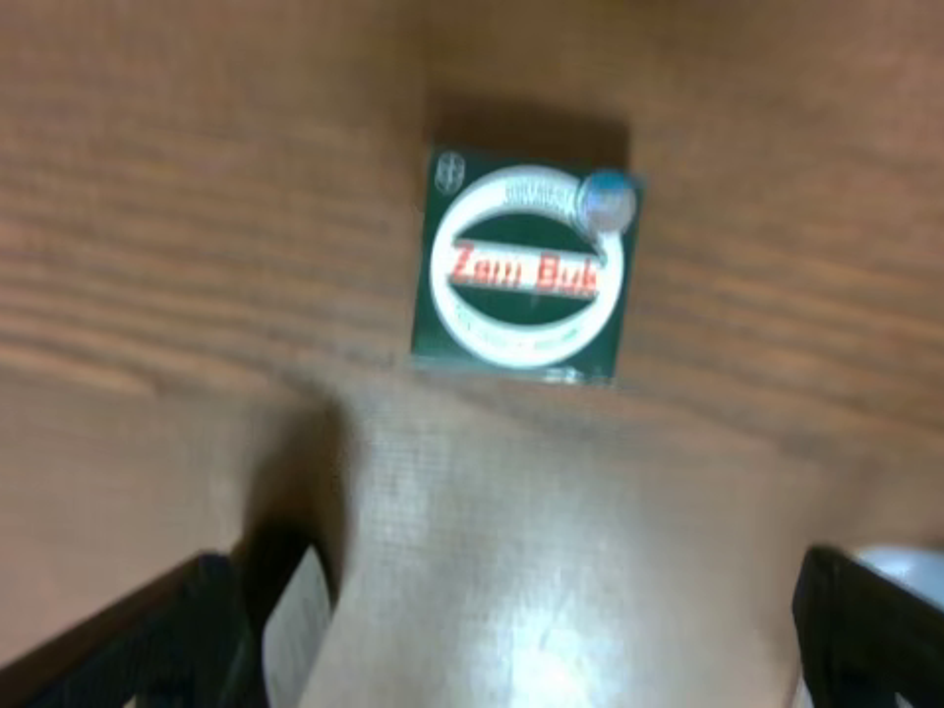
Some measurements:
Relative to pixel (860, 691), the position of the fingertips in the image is higher.
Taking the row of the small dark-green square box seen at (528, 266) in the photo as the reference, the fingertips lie below it.
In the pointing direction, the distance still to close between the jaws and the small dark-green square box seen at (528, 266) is 110 millimeters.
